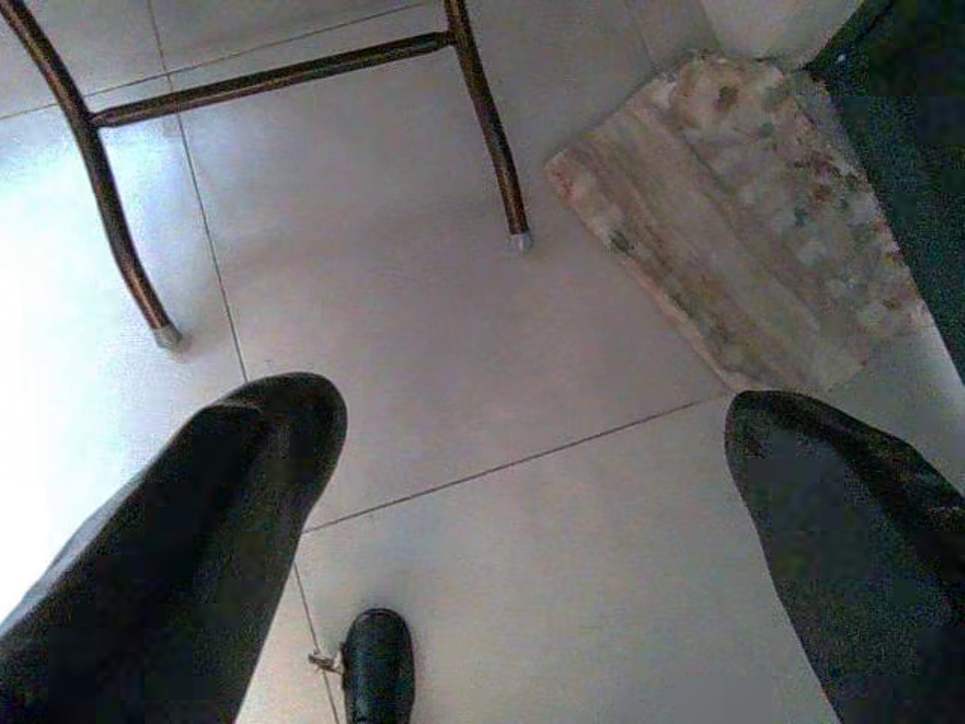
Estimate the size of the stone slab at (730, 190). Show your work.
True size ≈ 40.2 cm
Edges: (647, 85), (866, 363)
Apparent size = √((866 − 647)² + (363 − 85)²) = 354 px
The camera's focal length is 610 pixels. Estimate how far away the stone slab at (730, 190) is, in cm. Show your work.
Depth = focal length × true size / apparent size = 610 × 40.2 / 354 = 69.3 cm
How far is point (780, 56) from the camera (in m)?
0.693
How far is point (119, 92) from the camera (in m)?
0.676
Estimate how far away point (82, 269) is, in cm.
65.5
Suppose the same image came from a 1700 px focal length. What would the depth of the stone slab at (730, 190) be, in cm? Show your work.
Depth = focal length × true size / apparent size = 1700 × 40.2 / 354 = 193.1 cm
